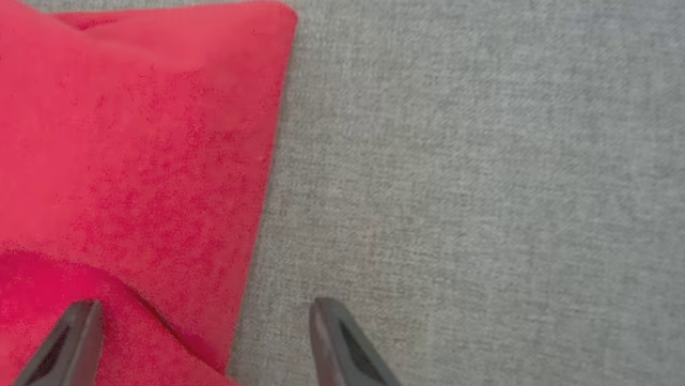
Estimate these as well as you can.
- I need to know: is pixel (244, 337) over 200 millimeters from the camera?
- Nope.
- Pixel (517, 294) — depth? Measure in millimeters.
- The scene depth at pixel (517, 294) is 126 millimeters.
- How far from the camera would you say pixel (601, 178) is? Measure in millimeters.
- As far as I can tell, pixel (601, 178) is 132 millimeters from the camera.
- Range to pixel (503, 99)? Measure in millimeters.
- Pixel (503, 99) is at a depth of 136 millimeters.
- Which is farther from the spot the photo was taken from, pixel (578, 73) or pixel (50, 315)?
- Comparing how far pixel (578, 73) and pixel (50, 315) are from the camera, the farther is pixel (578, 73).
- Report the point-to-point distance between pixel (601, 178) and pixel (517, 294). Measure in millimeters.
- Going straight from pixel (601, 178) to pixel (517, 294) covers 32 millimeters.
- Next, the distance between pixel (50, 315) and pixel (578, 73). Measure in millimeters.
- Taking depth into account, pixel (50, 315) and pixel (578, 73) are 131 millimeters apart.
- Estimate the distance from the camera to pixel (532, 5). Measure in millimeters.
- Seen from the camera, pixel (532, 5) lies at a depth of 142 millimeters.
